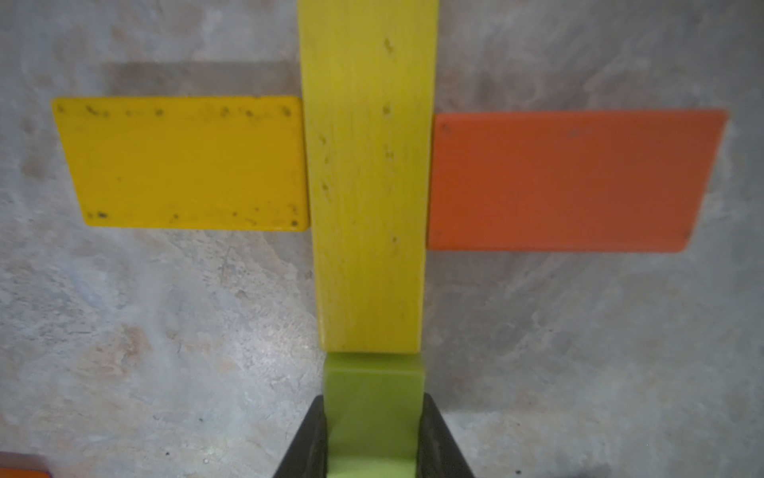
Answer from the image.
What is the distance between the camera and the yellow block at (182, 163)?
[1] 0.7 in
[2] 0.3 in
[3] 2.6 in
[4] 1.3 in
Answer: 3
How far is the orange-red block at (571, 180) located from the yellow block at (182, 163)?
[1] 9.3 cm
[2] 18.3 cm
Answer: 1
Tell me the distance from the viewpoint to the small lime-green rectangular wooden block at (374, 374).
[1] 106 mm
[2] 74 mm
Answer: 2
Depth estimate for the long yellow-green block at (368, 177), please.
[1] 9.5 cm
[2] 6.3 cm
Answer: 2
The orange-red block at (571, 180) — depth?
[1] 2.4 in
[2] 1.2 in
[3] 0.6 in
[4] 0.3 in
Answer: 1
